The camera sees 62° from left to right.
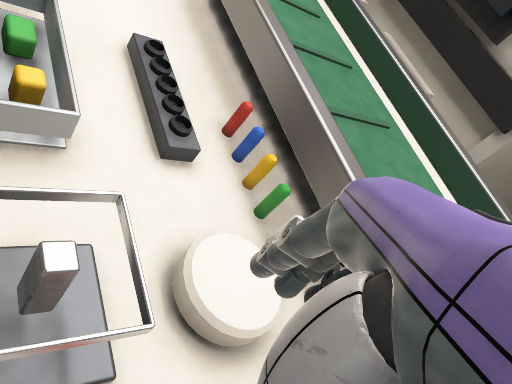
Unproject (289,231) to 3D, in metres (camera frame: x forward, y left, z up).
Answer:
(0.177, -0.014, -0.016)

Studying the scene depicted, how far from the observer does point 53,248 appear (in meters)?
0.28

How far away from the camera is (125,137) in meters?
0.54

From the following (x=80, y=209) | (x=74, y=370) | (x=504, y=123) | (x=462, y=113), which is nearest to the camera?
(x=74, y=370)

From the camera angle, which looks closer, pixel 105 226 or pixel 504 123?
pixel 105 226

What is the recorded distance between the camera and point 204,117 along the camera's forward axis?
65.9cm

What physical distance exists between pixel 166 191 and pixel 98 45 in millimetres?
256

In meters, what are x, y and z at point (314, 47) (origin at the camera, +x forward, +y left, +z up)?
(0.893, -0.123, 0.304)

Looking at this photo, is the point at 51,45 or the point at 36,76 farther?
the point at 51,45

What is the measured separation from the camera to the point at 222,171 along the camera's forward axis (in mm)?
609

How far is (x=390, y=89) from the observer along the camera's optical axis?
3.157ft

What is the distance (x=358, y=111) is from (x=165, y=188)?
1.507 ft

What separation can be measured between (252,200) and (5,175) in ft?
1.02

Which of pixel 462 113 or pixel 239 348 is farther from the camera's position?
pixel 462 113

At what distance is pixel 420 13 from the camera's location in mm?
1661

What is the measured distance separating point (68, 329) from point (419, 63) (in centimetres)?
173.7

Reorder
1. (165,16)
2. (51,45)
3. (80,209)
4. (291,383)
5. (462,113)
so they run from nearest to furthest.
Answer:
(291,383)
(80,209)
(51,45)
(165,16)
(462,113)

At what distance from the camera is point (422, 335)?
6.8 cm

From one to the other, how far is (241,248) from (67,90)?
0.26 metres

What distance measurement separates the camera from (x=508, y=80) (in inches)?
55.53

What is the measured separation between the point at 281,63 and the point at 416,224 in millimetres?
569

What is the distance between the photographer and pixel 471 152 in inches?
59.84

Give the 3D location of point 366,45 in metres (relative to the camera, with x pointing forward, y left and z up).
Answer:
(1.017, -0.265, 0.351)
